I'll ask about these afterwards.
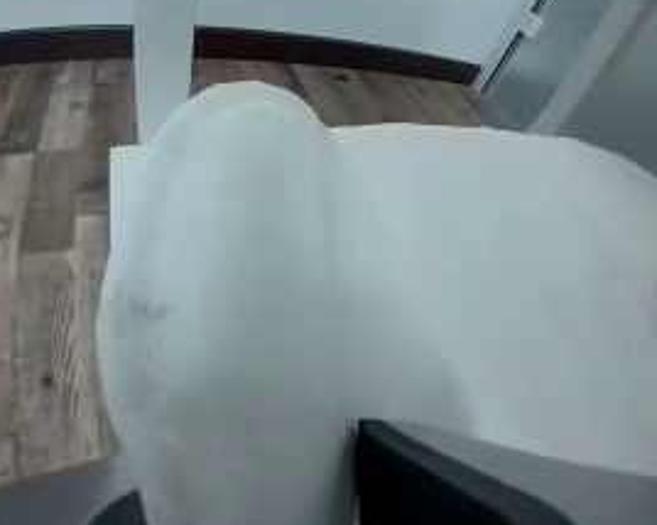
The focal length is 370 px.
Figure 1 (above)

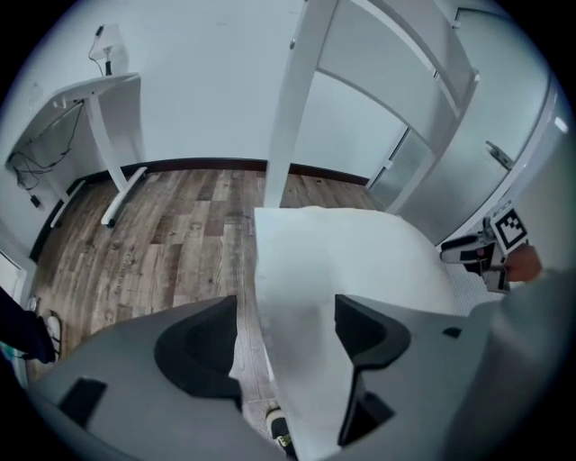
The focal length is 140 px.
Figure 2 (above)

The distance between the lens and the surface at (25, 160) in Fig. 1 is 2.1 ft.
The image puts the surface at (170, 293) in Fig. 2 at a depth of 1.4 ft.
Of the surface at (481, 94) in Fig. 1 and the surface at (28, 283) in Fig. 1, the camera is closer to the surface at (28, 283) in Fig. 1.
